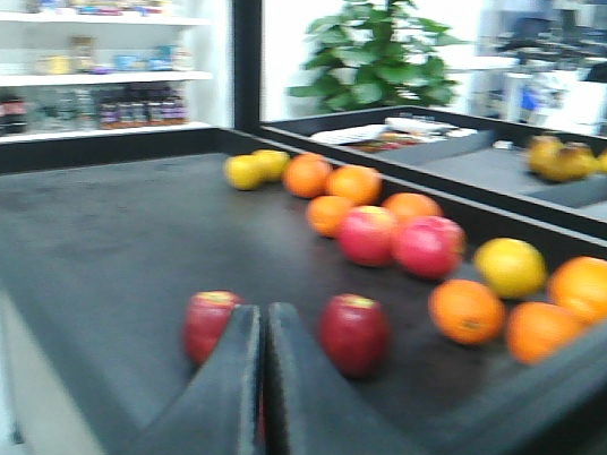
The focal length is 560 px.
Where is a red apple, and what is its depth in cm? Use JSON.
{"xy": [355, 334], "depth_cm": 58.3}
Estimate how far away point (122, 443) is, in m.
0.468
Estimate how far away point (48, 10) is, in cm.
280.6
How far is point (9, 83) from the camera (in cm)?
272.0
